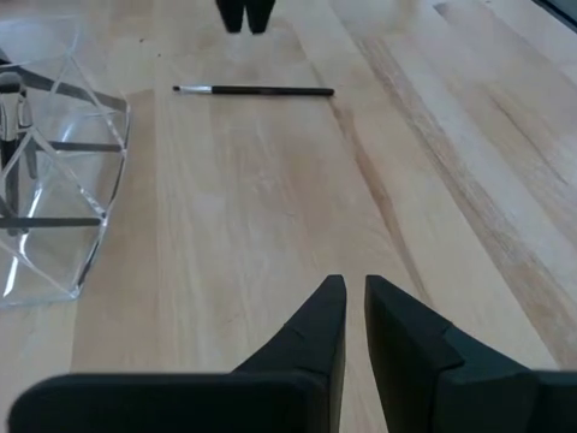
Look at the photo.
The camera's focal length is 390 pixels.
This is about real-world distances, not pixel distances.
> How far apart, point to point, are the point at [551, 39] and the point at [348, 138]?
Approx. 0.218 meters
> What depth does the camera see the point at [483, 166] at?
Approx. 0.252 meters
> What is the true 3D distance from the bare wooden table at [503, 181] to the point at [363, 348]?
Approx. 0.144 meters
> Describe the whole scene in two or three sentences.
A thin black brush with a silver band lies on a light wooden surface. To the left is a clear, faceted container with some dark and metallic items in it. Black gripper fingers reach in from the bottom of the view, and two more dark tips show at the top edge.
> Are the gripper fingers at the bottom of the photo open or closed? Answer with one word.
Open
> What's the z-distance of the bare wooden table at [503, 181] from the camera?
Approx. 0.243 meters
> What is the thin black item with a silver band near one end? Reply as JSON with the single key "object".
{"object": "paintbrush"}
